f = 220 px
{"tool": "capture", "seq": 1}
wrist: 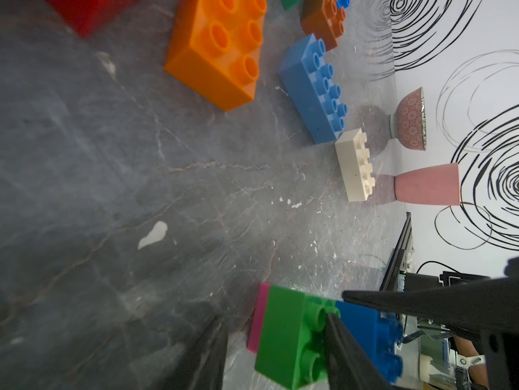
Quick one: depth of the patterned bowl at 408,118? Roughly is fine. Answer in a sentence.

The estimated depth of the patterned bowl at 408,118 from the camera is 397 millimeters.

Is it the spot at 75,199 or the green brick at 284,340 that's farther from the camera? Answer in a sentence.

Seen from the camera, of the spot at 75,199 and the green brick at 284,340 the further one is the green brick at 284,340.

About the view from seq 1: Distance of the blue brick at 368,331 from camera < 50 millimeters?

no

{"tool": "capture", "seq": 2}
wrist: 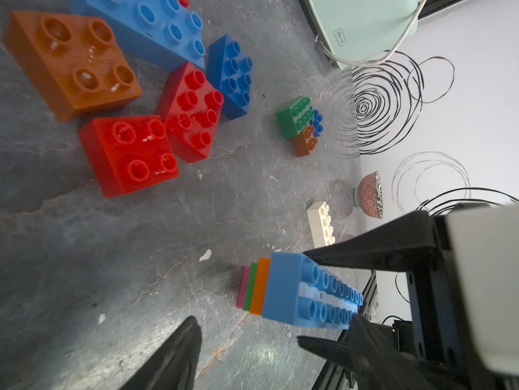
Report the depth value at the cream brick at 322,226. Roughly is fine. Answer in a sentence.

From the viewpoint of this photo, the cream brick at 322,226 is 299 millimeters away.

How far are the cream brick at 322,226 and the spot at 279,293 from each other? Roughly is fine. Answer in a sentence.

Between the cream brick at 322,226 and the spot at 279,293, the distance is 205 millimeters.

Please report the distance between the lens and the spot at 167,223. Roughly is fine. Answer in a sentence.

The spot at 167,223 is at a depth of 137 millimeters.

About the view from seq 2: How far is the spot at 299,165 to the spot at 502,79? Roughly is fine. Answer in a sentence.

The real-world distance between the spot at 299,165 and the spot at 502,79 is approximately 667 millimeters.

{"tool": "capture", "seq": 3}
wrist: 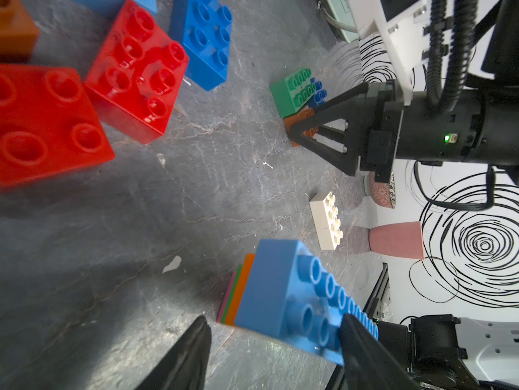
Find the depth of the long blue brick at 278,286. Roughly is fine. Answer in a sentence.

The z-distance from the camera to the long blue brick at 278,286 is 75 millimeters.

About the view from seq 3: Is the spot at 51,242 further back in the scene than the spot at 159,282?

no

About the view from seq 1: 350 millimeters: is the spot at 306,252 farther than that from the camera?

no

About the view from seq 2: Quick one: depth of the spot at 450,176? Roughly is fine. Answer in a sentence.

The distance between the lens and the spot at 450,176 is 589 millimeters.

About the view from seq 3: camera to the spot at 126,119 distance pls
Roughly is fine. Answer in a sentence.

The spot at 126,119 lies at roughly 99 millimeters from the camera.

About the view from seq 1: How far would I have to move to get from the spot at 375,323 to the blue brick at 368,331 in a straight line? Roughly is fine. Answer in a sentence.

Going straight from the spot at 375,323 to the blue brick at 368,331 covers 4 millimeters.

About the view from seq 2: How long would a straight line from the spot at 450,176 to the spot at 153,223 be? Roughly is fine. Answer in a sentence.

As the crow flies, the spot at 450,176 to the spot at 153,223 is 766 millimeters.

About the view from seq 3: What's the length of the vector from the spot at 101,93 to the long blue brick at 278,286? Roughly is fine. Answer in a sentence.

The distance separating the spot at 101,93 and the long blue brick at 278,286 is roughly 95 millimeters.

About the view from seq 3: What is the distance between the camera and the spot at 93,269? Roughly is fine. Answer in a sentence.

The spot at 93,269 is at a depth of 96 millimeters.

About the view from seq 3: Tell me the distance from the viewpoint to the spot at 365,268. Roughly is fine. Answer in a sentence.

The distance from the camera to the spot at 365,268 is 448 millimeters.

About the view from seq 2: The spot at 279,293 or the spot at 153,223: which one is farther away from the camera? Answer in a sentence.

When the spot at 279,293 and the spot at 153,223 are compared by camera distance, the farther is the spot at 153,223.

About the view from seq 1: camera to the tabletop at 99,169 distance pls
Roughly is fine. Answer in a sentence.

The distance from the camera to the tabletop at 99,169 is 70 millimeters.

